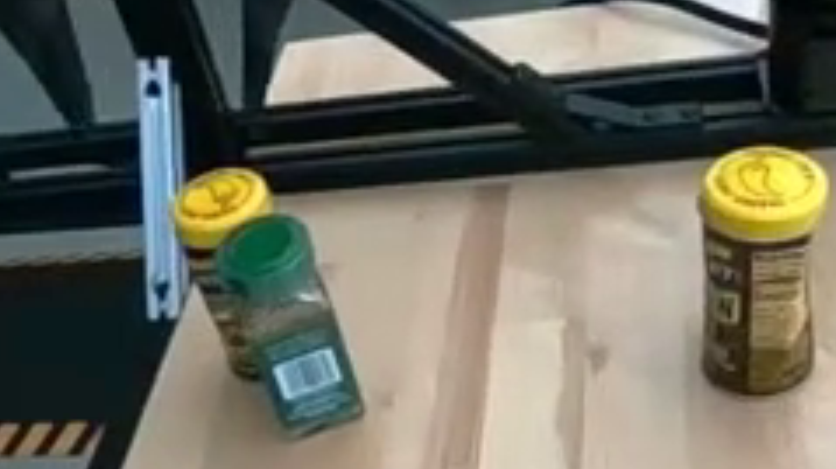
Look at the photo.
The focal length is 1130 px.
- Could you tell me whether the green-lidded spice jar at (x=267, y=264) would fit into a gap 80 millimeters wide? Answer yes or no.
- Yes.
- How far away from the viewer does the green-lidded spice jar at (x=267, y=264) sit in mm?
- Maybe 502 millimeters.
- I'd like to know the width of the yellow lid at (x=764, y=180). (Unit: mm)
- It's about 46 millimeters across.
